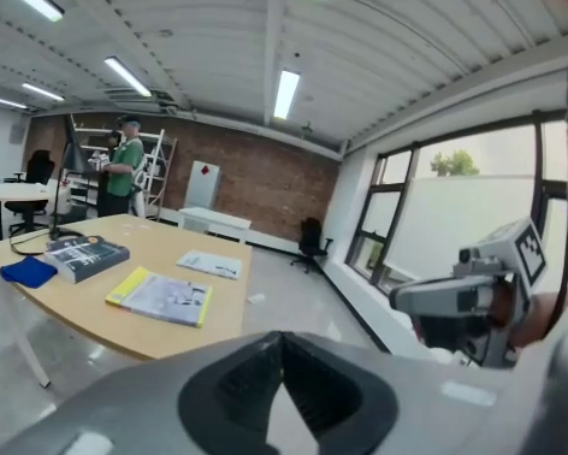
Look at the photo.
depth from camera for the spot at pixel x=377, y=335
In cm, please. 173.0 cm
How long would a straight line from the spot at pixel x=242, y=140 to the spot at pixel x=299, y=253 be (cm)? 289.6 cm
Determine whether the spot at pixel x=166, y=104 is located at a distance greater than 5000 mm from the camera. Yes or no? No
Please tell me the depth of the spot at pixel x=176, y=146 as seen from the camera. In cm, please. 361.2 cm
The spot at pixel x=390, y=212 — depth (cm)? 255.0 cm
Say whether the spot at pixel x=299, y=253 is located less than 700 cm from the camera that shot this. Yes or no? Yes
